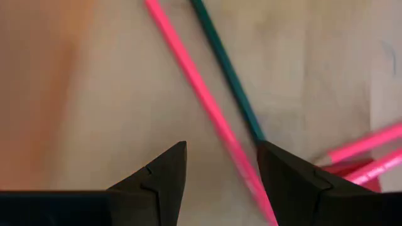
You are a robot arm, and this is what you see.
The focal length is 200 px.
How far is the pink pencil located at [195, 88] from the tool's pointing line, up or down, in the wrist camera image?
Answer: up: 0.027 m
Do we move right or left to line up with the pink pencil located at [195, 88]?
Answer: left
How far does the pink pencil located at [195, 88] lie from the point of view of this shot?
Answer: around 0.121 m
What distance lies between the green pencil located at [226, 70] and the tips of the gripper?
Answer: around 0.048 m
